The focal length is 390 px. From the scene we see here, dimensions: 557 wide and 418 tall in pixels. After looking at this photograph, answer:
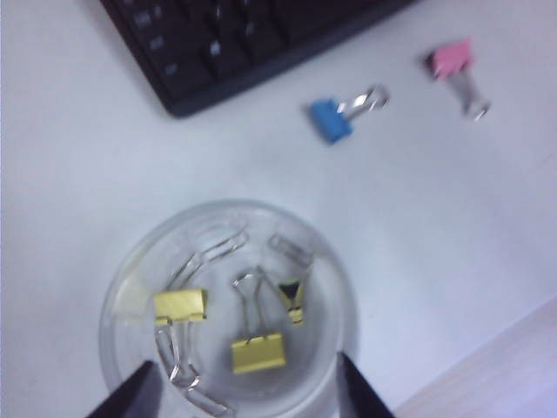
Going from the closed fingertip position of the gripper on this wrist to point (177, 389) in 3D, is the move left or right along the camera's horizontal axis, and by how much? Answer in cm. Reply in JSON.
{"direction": "left", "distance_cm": 4.6}

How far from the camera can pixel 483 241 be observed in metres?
0.223

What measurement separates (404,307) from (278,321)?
6.8 cm

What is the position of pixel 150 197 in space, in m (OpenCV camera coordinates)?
(-0.079, -0.007, 0.229)

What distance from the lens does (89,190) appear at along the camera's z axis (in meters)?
0.230

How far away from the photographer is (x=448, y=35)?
259 mm

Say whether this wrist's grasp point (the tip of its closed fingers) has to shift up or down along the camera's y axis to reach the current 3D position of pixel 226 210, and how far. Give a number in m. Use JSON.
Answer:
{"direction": "up", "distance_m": 0.038}

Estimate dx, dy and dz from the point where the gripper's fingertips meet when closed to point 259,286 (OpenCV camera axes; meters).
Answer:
(-0.005, 0.004, 0.120)

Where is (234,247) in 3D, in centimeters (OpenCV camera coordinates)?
(-2.9, 2.1, 22.1)

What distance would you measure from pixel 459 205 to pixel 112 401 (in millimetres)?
204

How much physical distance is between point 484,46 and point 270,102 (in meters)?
0.144

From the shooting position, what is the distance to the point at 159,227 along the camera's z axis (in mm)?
224

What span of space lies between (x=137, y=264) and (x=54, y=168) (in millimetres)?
78

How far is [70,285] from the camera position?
0.216 m

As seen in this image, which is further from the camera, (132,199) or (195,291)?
(132,199)

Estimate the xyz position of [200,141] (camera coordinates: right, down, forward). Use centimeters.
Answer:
(-5.1, -4.1, 23.8)

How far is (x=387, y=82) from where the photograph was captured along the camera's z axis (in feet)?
0.818

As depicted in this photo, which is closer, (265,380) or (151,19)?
(265,380)

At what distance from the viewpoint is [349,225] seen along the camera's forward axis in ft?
0.737

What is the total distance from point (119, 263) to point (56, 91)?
0.391ft

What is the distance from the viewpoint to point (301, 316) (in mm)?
211

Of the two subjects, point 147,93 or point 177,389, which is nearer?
point 177,389

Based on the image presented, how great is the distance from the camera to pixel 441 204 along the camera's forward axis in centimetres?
22.8

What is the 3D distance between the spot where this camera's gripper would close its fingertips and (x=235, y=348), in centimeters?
11.3
